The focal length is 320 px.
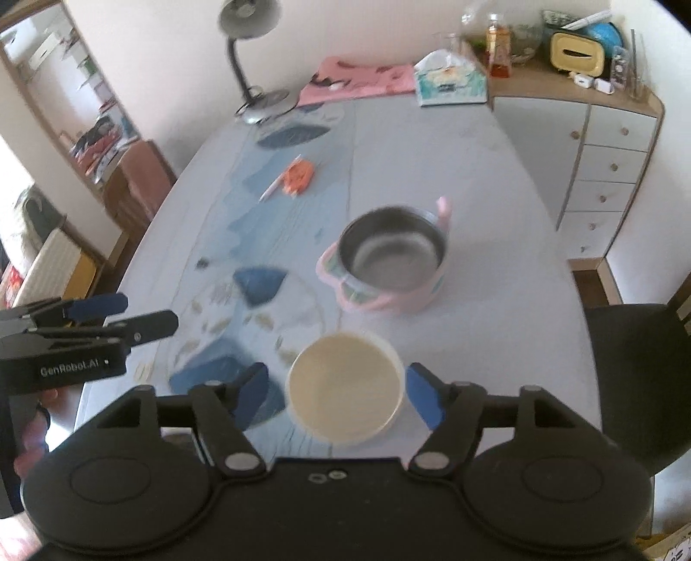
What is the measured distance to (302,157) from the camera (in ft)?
2.029

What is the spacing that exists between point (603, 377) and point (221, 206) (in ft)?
2.891

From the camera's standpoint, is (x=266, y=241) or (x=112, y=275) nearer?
(x=266, y=241)

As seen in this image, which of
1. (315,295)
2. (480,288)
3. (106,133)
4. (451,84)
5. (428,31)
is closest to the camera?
(480,288)

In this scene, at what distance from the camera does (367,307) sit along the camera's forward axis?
0.319 meters

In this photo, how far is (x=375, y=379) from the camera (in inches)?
12.44

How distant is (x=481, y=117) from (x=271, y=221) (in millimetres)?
498

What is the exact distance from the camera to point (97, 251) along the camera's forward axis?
166.4 cm

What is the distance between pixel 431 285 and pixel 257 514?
29.9 centimetres

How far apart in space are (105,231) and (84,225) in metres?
0.197

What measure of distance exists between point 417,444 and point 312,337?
0.179 m

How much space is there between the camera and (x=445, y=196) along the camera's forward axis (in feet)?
1.518

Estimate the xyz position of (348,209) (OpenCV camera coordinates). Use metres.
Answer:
(0.015, -0.134, 0.497)

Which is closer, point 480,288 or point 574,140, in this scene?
point 480,288

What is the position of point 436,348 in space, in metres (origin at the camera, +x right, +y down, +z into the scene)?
(0.108, 0.061, 0.342)

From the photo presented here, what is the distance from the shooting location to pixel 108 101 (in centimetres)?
207.8

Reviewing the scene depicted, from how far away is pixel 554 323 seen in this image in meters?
0.314

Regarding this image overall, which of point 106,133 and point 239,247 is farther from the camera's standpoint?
point 106,133

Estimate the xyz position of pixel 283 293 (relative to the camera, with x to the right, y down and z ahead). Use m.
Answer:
(-0.076, -0.001, 0.437)

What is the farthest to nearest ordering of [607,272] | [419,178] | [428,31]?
[607,272]
[428,31]
[419,178]

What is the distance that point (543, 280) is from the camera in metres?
0.346

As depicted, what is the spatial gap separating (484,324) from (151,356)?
0.475m

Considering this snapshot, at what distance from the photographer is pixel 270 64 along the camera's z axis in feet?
2.797
